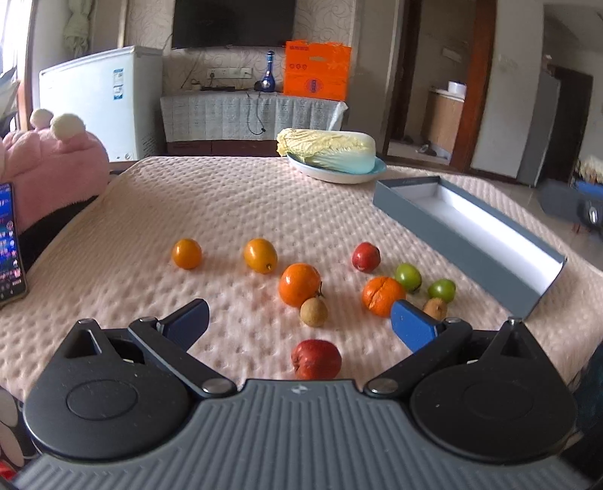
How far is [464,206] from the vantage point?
466 millimetres

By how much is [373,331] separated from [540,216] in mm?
2819

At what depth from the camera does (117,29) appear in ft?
4.720

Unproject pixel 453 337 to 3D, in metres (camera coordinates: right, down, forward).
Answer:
(0.051, 0.033, 0.079)

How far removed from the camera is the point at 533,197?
93.91 inches

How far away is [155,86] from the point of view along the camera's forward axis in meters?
1.612

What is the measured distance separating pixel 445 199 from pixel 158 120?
200.5 centimetres

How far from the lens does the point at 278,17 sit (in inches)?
62.87

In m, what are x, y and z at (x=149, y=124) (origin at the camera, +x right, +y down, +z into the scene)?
(-1.039, -0.768, 1.620)

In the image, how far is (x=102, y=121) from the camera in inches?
53.03

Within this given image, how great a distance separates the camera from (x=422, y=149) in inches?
118.37

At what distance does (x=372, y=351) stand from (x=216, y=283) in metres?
0.159

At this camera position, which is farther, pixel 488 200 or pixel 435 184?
pixel 488 200

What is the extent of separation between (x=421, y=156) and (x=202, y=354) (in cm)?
313.0

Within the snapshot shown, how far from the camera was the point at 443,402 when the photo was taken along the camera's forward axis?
0.163ft

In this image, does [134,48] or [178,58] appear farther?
[178,58]

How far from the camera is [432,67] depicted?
9.567 feet

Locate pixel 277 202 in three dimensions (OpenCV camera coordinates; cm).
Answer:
(-3.5, -5.2, 42.8)

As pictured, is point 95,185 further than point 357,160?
No

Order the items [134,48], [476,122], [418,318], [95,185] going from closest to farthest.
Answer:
[418,318]
[95,185]
[134,48]
[476,122]

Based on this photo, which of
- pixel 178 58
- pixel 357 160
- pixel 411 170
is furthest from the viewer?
pixel 178 58

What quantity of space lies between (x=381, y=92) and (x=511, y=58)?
1609 millimetres

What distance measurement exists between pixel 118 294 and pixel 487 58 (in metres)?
3.049
